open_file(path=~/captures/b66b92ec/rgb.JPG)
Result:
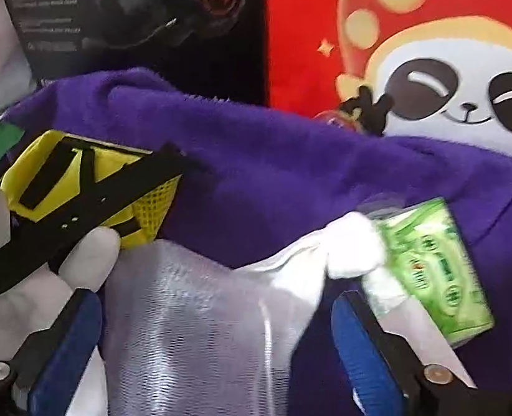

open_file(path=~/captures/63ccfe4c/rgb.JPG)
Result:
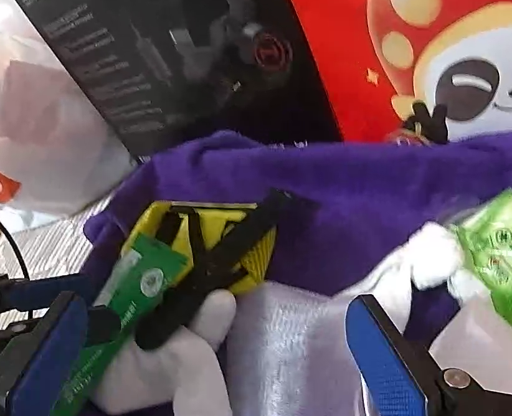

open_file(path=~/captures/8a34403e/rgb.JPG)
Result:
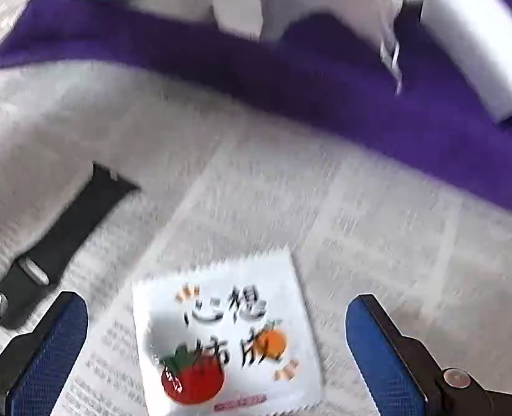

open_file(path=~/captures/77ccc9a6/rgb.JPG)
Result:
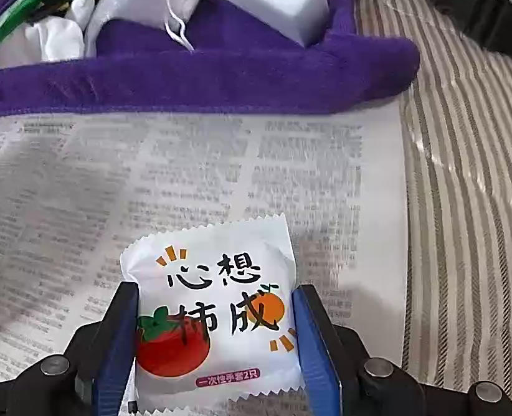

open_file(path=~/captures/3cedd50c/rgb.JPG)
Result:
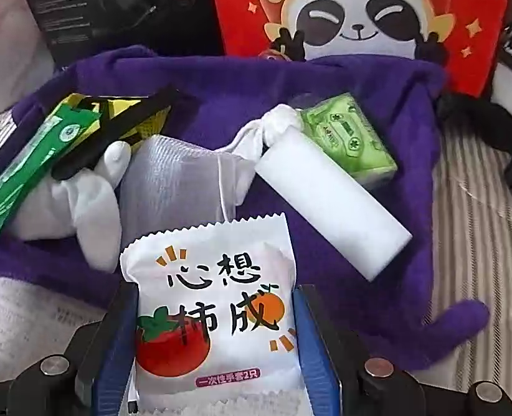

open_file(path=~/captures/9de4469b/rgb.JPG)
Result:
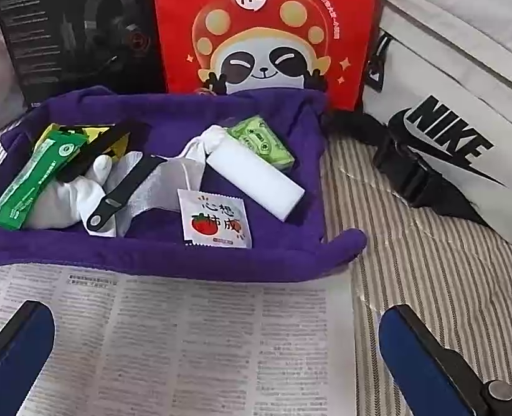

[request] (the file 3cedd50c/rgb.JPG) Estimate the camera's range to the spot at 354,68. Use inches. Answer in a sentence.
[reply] The depth is 10.5 in.
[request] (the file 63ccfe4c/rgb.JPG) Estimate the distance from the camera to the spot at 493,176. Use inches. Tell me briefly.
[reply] Depth: 7.3 in.
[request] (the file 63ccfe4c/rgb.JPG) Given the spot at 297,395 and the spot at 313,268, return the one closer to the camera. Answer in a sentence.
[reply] The closer one is the spot at 297,395.
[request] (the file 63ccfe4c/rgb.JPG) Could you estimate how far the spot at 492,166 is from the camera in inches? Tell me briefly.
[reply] Estimated at 7.2 in.
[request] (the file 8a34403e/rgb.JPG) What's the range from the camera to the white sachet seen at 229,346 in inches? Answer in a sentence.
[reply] It's 5.3 in away.
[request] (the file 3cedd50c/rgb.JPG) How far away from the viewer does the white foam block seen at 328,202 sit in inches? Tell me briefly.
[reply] About 7.3 in.
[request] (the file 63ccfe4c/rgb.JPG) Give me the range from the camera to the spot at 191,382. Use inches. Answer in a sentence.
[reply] The camera is 7.1 in from the spot at 191,382.
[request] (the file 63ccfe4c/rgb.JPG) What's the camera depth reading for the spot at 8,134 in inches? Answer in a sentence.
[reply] Its depth is about 11.0 in.
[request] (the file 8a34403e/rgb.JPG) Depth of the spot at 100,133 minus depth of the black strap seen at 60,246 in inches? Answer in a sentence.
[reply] The spot at 100,133 sits 1.3 in further back.
